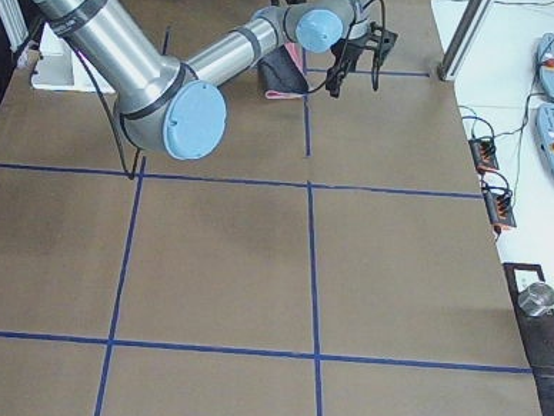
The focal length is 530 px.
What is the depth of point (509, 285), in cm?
111.2
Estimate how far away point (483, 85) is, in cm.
157.9
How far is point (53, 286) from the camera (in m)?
1.090
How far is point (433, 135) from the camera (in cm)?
133.0
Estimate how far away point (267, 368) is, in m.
0.995
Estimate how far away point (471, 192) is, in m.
1.223
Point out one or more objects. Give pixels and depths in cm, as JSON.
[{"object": "black tray", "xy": [541, 335], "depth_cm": 106.9}, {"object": "metal cup", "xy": [533, 300], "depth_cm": 107.9}]
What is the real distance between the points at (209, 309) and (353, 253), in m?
0.337
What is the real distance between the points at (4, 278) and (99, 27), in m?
0.640
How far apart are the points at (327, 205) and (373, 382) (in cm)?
39.9
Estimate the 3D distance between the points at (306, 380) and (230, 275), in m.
0.255
